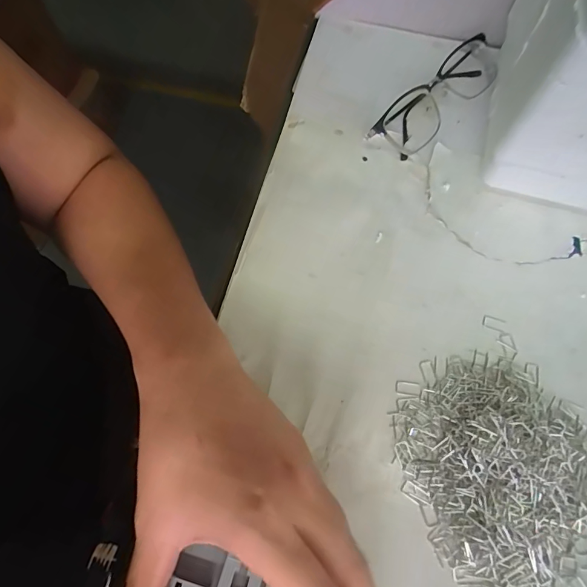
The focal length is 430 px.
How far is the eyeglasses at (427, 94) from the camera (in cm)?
35.2
